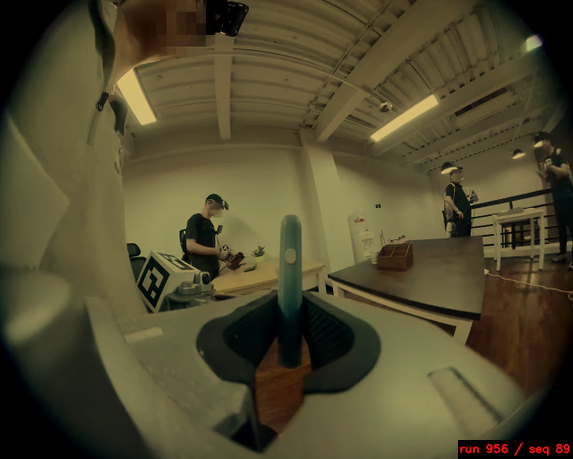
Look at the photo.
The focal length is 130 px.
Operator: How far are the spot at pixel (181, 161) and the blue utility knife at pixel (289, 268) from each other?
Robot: 253 cm
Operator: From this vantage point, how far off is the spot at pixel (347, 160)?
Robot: 269 cm
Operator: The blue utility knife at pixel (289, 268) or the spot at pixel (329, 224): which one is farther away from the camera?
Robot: The spot at pixel (329, 224)
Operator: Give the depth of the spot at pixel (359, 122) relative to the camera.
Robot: 208 cm
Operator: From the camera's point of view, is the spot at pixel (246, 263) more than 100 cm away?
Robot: Yep
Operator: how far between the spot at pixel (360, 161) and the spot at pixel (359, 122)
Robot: 95 cm
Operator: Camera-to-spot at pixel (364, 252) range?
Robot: 220 cm
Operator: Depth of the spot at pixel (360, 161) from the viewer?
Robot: 282 cm
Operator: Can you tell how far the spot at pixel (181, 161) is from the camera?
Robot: 166 cm
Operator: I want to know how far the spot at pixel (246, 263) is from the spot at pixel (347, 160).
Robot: 290 cm
